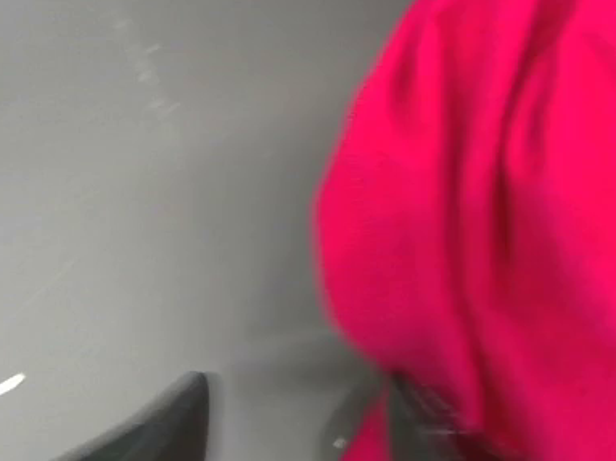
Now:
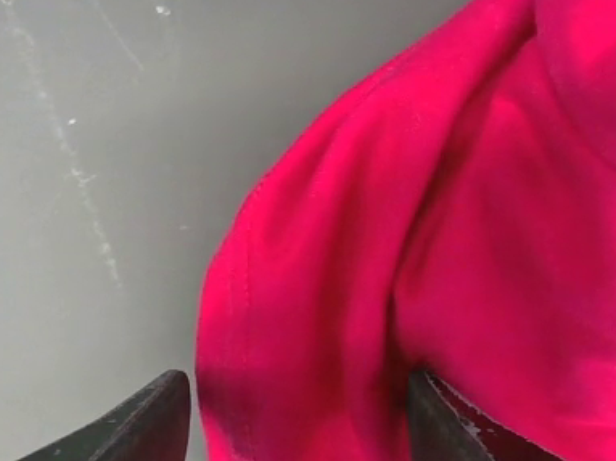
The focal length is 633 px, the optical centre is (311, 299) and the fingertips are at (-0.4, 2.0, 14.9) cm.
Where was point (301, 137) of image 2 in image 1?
[388, 50]
